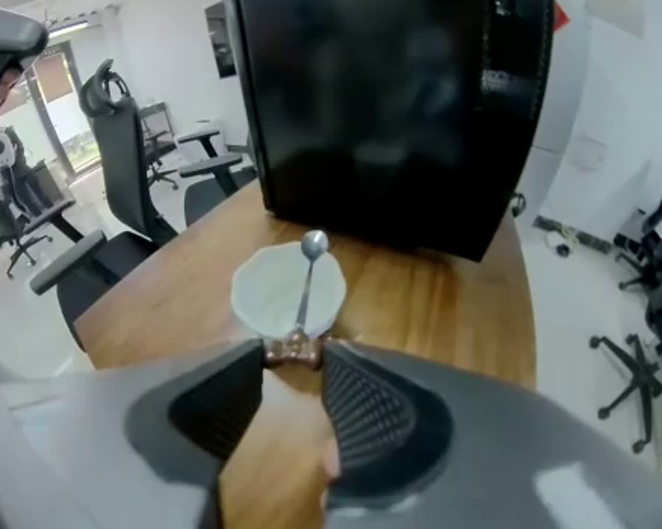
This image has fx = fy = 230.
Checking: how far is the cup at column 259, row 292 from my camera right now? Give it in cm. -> 22.9
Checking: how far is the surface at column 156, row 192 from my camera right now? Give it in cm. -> 212.6
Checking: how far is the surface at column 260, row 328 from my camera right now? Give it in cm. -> 17.2
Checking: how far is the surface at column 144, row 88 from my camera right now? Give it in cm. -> 231.1
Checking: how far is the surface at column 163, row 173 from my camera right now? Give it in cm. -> 210.1
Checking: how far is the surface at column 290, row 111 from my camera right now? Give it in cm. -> 25.0
